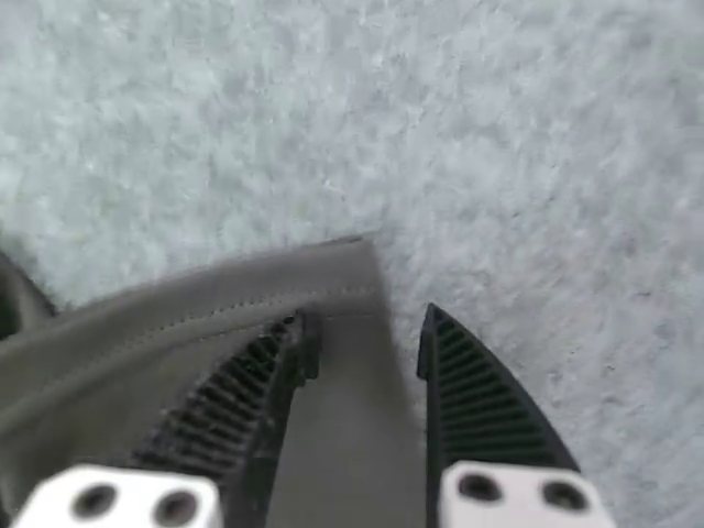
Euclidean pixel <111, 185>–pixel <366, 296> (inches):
2.7
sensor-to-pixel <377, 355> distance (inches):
5.2
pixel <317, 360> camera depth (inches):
5.0
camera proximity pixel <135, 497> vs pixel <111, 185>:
pixel <135, 497>
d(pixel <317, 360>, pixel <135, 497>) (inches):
2.4
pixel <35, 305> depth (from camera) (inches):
5.0
